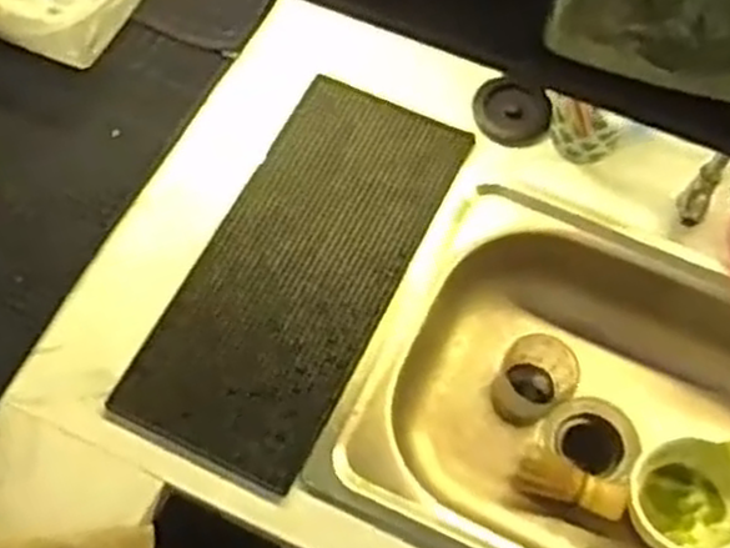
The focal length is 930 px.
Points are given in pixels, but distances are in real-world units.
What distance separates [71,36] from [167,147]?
18.7cm

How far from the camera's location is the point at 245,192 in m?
0.984

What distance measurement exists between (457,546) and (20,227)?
55.3 cm

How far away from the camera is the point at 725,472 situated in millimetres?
926

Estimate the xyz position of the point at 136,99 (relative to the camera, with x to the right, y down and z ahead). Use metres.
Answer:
(-0.252, -0.191, 1.037)

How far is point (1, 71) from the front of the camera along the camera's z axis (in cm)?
105.2

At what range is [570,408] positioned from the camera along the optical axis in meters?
1.013

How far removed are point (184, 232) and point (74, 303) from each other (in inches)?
5.26

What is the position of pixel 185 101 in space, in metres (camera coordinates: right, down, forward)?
(-0.199, -0.189, 1.039)

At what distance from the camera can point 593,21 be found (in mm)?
531

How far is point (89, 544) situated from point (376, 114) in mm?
538

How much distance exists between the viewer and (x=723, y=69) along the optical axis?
53.4cm

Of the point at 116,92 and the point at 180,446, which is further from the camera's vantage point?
the point at 116,92

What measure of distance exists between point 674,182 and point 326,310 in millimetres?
386

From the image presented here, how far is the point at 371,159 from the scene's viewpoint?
101.3 centimetres

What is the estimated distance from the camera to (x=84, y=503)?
0.832 metres

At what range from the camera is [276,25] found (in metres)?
1.091

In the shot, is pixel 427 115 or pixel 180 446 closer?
pixel 180 446

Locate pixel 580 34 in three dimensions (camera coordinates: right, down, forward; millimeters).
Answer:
(124, -136, 544)

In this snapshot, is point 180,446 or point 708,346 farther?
point 708,346

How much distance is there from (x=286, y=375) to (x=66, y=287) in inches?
9.98
